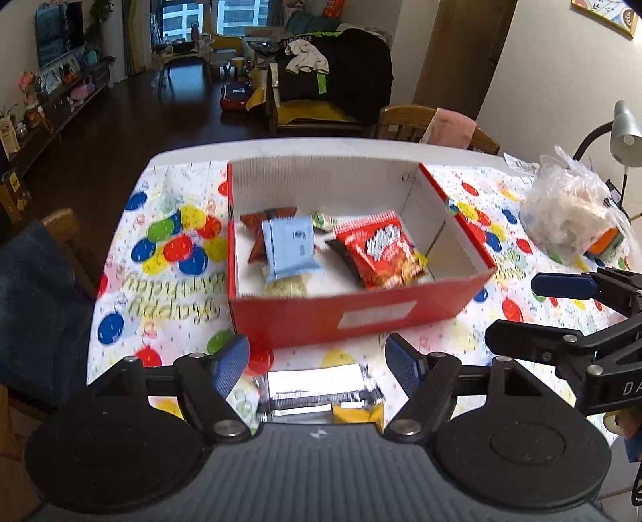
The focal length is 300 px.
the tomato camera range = tomato not visible
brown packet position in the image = 257,217
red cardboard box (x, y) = 361,317
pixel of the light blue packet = 289,249
